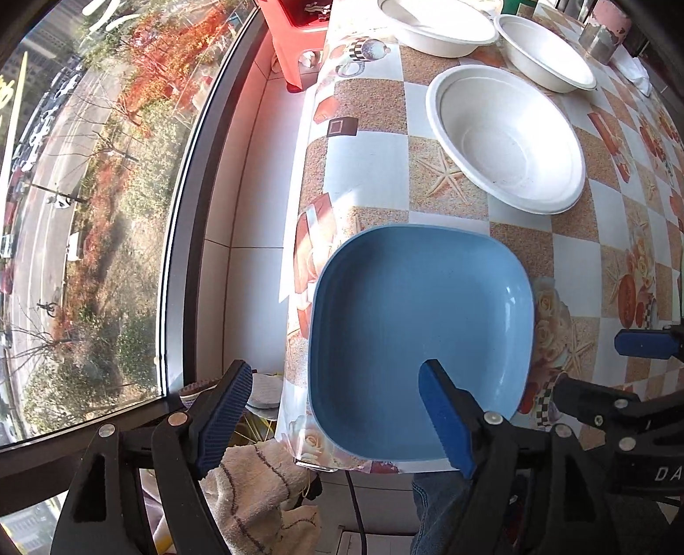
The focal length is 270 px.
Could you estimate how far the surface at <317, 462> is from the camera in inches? 7.1 inches
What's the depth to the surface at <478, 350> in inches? 6.6 inches
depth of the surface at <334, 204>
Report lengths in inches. 7.8 inches
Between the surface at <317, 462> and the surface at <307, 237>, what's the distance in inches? 7.1 inches
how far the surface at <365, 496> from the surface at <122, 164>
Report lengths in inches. 48.8 inches
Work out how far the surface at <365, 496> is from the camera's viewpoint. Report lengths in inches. 26.5 inches
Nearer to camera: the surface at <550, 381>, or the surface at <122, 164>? the surface at <550, 381>
